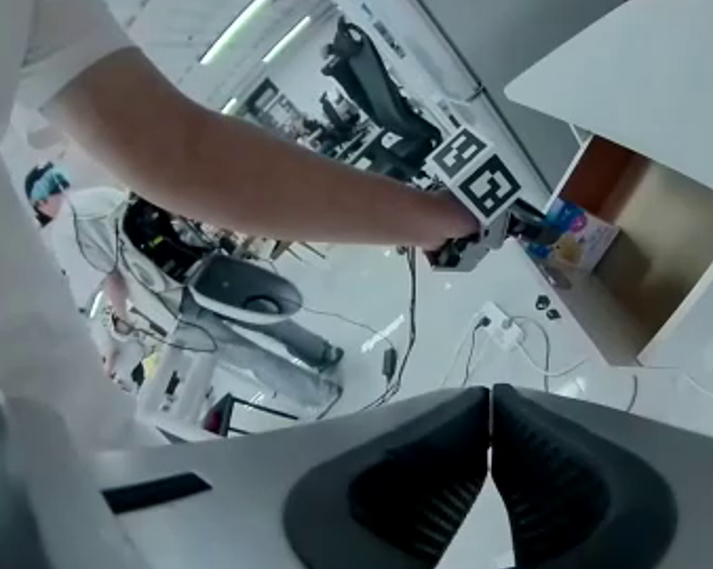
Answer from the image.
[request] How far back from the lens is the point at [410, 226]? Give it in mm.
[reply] approx. 323 millimetres
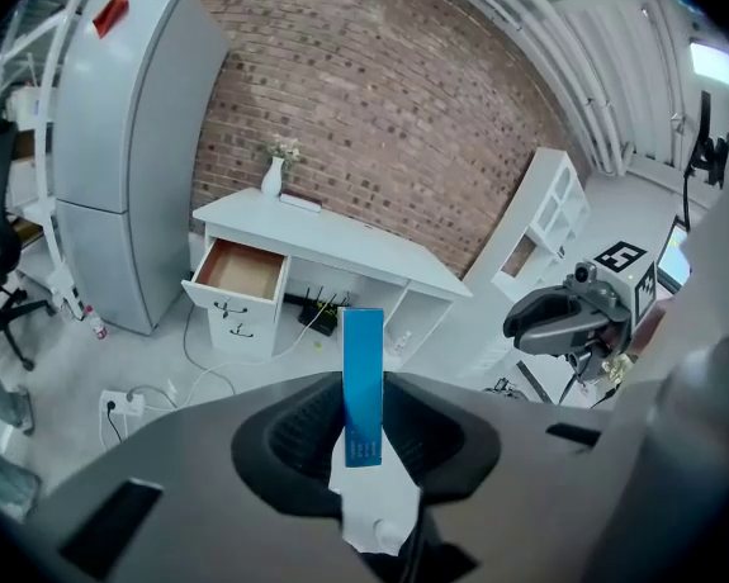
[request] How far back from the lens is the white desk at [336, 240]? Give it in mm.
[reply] approx. 824 millimetres
